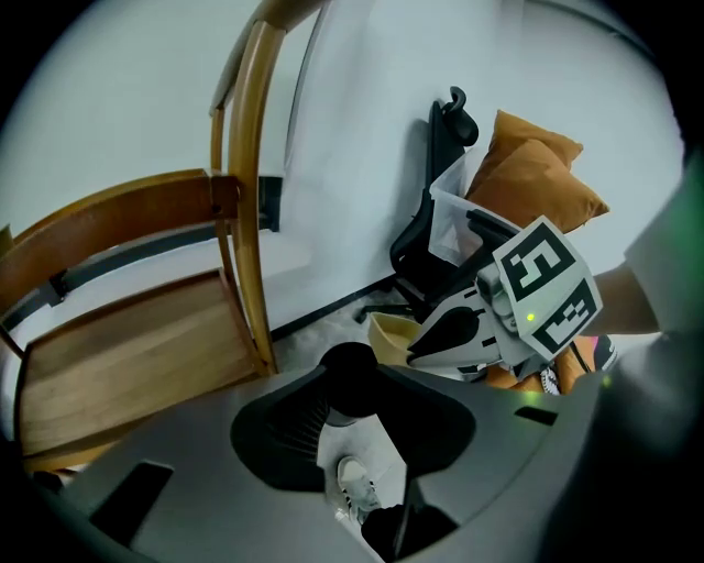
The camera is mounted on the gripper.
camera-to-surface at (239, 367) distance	19.0cm.
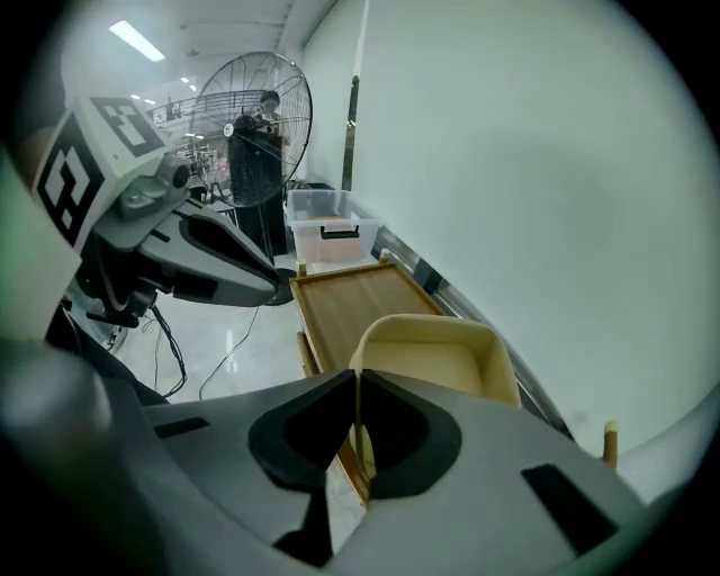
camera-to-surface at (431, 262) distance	60.3cm.
